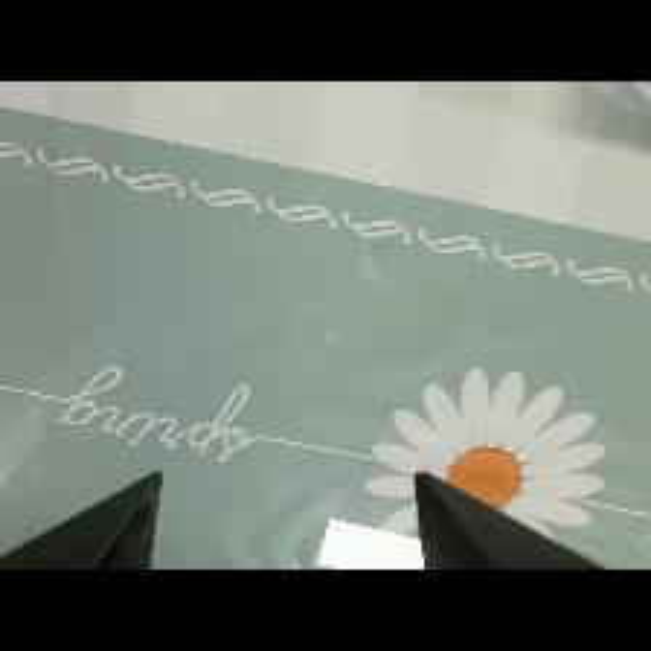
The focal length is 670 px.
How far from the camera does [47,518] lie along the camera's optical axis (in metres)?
0.377

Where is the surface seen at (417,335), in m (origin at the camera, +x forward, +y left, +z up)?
(0.327, -0.066, 0.013)

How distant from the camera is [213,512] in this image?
36.8 centimetres

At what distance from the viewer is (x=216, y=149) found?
1.001 ft

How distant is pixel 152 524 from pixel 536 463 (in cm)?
23.3

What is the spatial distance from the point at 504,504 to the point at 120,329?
221mm

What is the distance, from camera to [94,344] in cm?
34.0

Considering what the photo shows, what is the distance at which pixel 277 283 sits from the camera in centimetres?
32.4

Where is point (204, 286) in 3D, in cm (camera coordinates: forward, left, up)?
(32.6, 3.8, 3.7)

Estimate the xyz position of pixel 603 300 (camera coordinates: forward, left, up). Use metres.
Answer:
(0.317, -0.152, 0.029)

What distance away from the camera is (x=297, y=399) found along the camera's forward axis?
34.2 centimetres

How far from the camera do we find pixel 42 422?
35.6 centimetres

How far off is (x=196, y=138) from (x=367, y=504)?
20.6 cm

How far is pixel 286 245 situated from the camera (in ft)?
1.041

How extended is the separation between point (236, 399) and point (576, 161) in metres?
0.195

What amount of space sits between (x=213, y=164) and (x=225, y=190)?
13 millimetres

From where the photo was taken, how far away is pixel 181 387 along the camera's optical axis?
0.344 metres

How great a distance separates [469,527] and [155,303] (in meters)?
0.216
